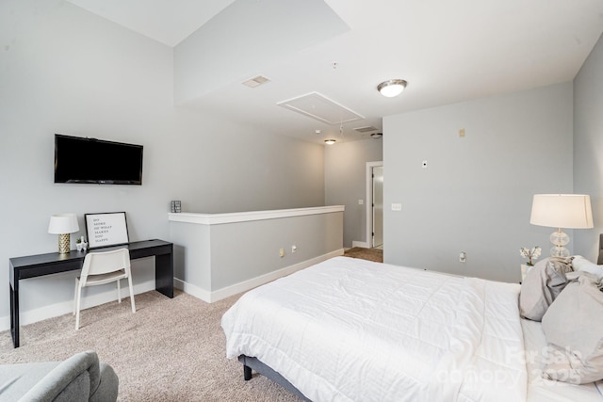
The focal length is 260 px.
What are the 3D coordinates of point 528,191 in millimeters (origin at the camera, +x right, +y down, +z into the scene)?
(2774, -115, 3152)

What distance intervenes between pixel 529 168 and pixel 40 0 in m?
5.78

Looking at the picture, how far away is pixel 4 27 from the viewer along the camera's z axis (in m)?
2.49

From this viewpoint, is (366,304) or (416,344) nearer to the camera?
(416,344)

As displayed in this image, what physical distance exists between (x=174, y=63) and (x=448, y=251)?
4.77m

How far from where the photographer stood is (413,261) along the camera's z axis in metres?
3.95

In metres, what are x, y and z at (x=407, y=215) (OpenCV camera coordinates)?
(1.65, 0.22, 4.00)

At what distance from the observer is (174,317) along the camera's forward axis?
2750 mm

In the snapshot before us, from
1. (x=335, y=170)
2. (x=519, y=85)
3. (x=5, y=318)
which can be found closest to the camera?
(x=5, y=318)

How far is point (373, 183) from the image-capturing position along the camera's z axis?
5.95 metres

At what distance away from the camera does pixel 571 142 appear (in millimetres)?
2928

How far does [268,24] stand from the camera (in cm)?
253

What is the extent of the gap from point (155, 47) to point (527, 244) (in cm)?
549

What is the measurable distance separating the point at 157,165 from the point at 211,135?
991 mm

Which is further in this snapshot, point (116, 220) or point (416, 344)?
point (116, 220)

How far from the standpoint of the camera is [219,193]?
4348mm

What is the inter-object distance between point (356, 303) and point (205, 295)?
7.30 ft

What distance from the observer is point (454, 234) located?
3625 millimetres

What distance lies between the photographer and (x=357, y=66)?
256 cm

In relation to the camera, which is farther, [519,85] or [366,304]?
[519,85]

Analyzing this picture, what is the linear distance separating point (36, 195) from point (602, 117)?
5.28 metres

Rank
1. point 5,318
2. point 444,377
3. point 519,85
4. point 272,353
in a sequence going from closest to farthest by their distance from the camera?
point 444,377 < point 272,353 < point 5,318 < point 519,85

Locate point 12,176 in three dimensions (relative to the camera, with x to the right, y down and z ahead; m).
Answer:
(-2.85, -0.24, 2.54)
